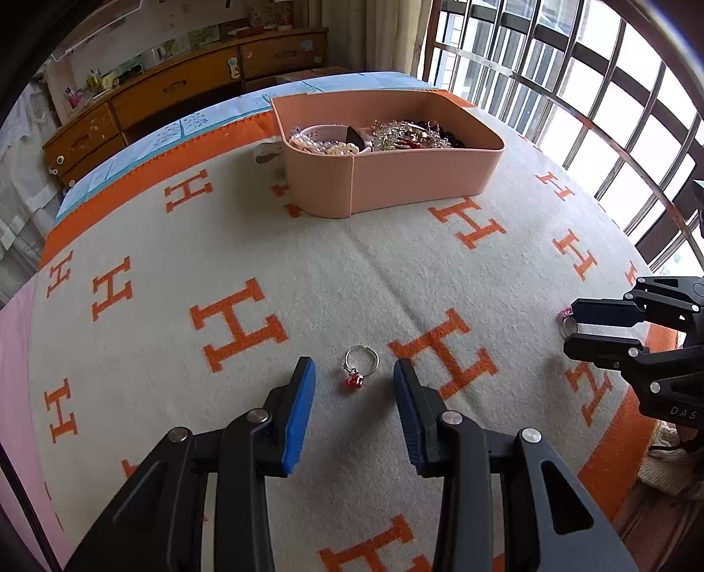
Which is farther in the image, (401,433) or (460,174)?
(460,174)

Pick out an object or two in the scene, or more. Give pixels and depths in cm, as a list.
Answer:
- H-patterned blanket (307, 273): 15.4 cm
- red stone (355, 380): 12.4 cm

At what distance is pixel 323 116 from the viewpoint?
217 millimetres

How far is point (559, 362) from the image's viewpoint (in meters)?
0.13

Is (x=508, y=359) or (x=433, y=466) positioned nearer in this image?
(x=433, y=466)

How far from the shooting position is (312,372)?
0.379 ft

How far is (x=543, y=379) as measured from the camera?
126mm

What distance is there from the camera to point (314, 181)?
5.96 inches

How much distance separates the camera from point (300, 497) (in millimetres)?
98

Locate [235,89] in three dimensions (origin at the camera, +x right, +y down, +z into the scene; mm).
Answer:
(-431, -784, 723)

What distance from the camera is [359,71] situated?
0.70 meters

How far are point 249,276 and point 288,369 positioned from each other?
62 mm

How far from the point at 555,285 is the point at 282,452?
202 millimetres

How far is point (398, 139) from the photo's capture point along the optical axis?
0.19 meters

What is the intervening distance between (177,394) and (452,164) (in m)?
0.22

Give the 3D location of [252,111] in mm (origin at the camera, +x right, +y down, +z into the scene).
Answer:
(-130, -247, 278)

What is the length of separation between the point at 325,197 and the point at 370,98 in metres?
0.15
